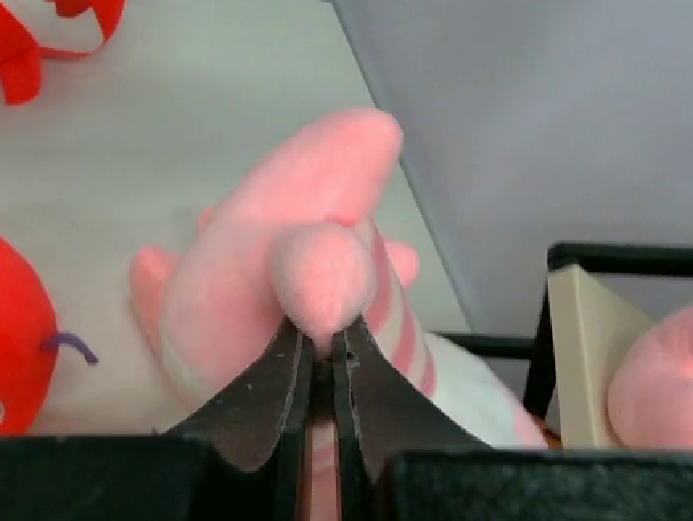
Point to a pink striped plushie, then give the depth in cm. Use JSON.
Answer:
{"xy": [296, 266], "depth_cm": 13.0}

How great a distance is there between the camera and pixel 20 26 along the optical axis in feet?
1.386

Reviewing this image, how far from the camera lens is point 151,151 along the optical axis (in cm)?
52.5

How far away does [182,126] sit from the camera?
55.7 cm

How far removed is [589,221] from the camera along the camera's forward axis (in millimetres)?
628

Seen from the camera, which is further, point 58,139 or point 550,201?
point 550,201

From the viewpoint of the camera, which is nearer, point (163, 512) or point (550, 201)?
point (163, 512)

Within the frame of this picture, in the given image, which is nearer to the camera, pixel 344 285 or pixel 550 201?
pixel 344 285

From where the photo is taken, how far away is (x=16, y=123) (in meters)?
0.457

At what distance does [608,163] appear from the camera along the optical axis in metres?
0.608

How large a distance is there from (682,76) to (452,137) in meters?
0.246

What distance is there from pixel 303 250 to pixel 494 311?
611 mm

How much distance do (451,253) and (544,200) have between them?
0.127 meters

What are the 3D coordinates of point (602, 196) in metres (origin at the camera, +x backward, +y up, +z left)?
(-0.616, 0.063, -0.251)

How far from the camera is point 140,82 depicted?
54.5 centimetres

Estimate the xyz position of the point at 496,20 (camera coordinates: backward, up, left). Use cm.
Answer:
(-66.5, 25.8, -16.1)

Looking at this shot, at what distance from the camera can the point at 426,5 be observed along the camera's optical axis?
2.367 ft

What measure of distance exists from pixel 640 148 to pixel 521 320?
219mm
